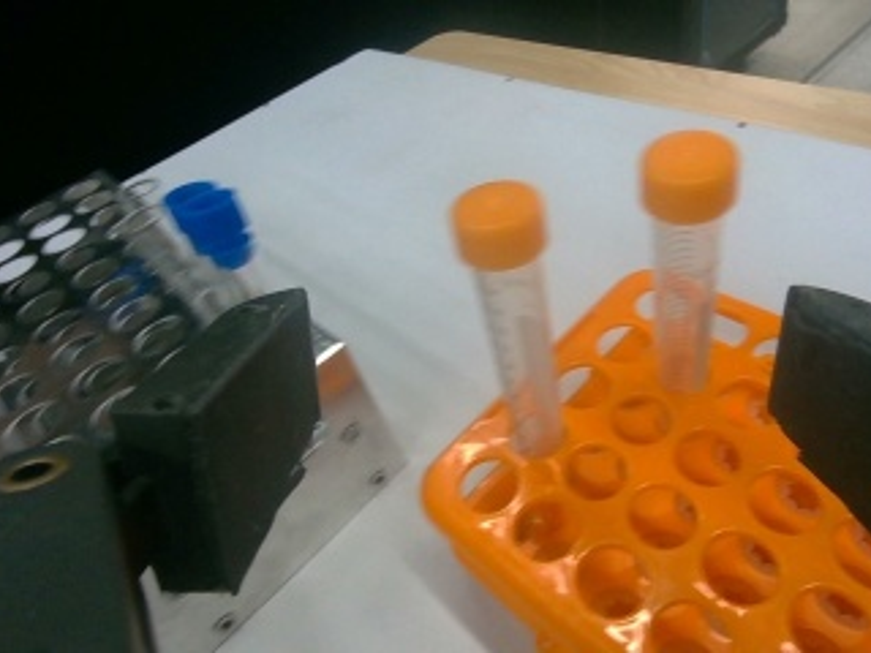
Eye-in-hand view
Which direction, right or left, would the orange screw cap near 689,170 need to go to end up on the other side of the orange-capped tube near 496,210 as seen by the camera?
left
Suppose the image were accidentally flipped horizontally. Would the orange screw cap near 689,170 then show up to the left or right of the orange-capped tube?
left
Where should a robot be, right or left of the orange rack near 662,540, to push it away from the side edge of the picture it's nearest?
right
